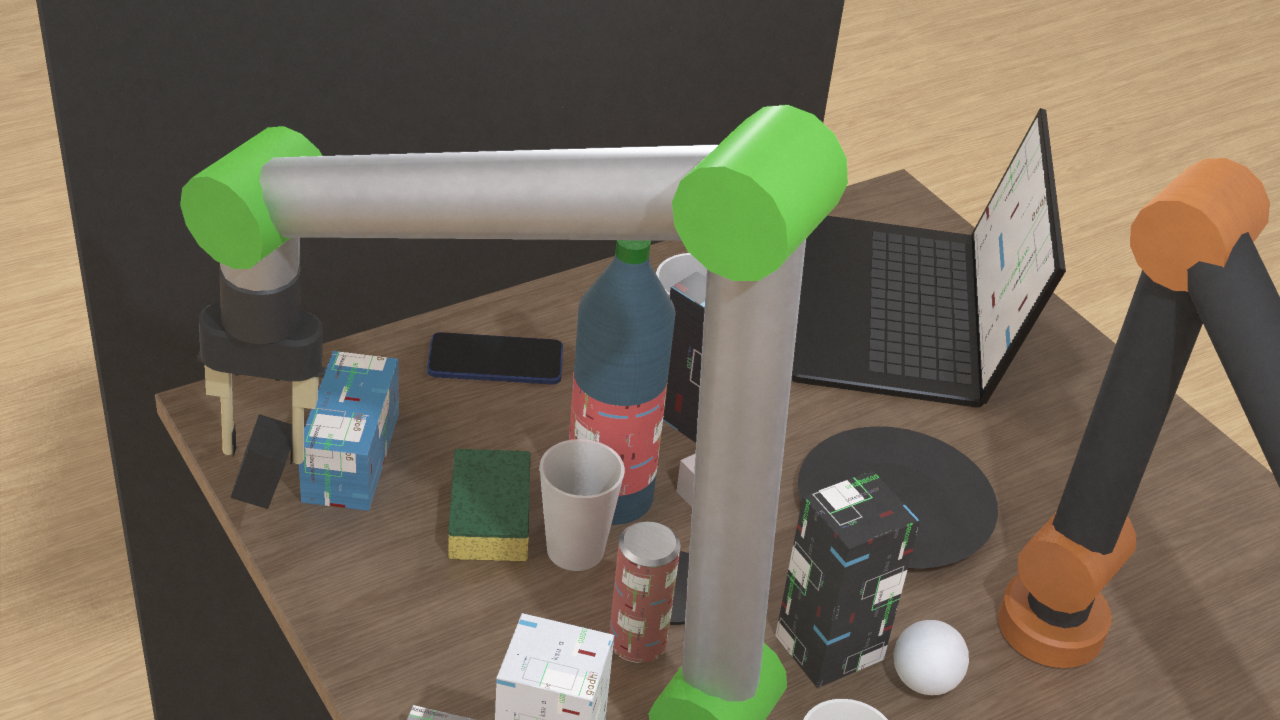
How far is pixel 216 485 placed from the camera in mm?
1655

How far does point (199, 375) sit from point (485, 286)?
37.8 cm

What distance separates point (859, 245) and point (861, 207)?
0.099 metres

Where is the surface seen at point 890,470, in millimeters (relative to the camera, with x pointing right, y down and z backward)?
(256, 113, -1742)

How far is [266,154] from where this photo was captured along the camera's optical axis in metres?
1.305

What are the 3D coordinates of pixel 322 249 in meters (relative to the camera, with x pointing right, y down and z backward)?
(-0.371, -0.129, -1.991)

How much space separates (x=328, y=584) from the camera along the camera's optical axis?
1.570 m

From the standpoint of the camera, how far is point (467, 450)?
1.666 m

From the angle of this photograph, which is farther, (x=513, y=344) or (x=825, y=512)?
(x=513, y=344)

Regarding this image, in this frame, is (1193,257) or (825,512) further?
(825,512)

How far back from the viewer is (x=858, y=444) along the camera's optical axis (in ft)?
5.764

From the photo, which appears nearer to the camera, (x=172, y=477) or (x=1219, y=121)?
(x=172, y=477)

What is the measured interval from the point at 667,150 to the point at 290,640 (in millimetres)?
678

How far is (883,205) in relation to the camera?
2.117m

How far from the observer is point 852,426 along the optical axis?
179.5cm

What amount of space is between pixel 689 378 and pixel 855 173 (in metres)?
2.220

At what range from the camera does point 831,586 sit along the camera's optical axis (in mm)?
1448
